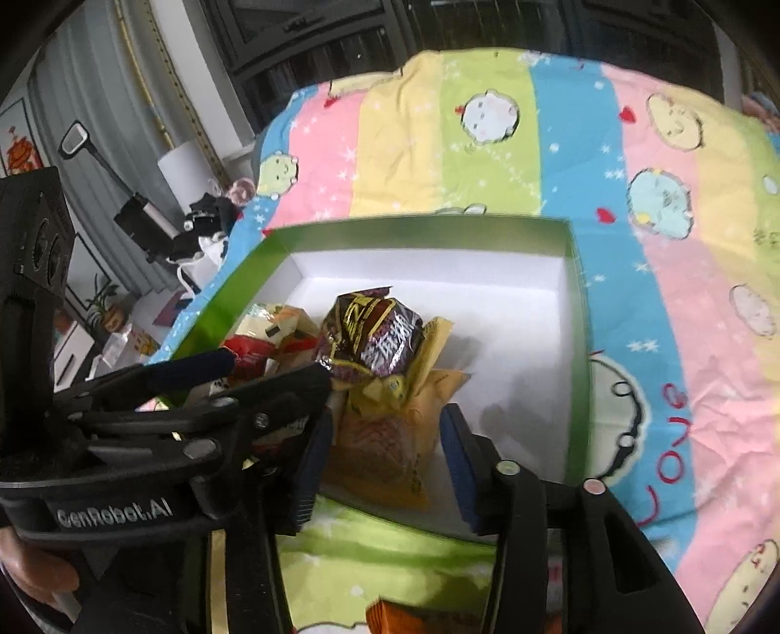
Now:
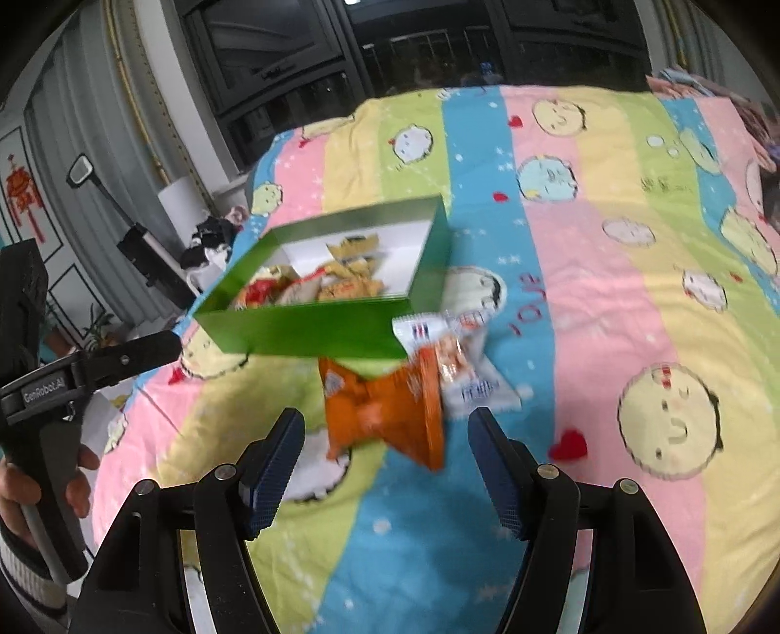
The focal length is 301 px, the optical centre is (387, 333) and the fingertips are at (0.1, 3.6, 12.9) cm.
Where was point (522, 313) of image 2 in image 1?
[663, 466]
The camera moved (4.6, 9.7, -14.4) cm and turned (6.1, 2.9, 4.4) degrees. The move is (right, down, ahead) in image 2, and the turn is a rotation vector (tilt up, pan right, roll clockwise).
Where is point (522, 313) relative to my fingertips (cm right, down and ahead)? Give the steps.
Match in image 1: (663, 466)
Lens distortion: too large to triangulate
Depth by eye ≈ 25.4 cm
Right of the camera ≈ 12.3 cm
Down from the camera ≈ -1.8 cm
From the fingertips = (right, down, depth) − fingertips = (12.3, -1.8, 25.4) − (0.1, 3.6, 12.9) = (12.2, -5.4, 12.5) cm
If I closed now, would that point be between the fingertips? no
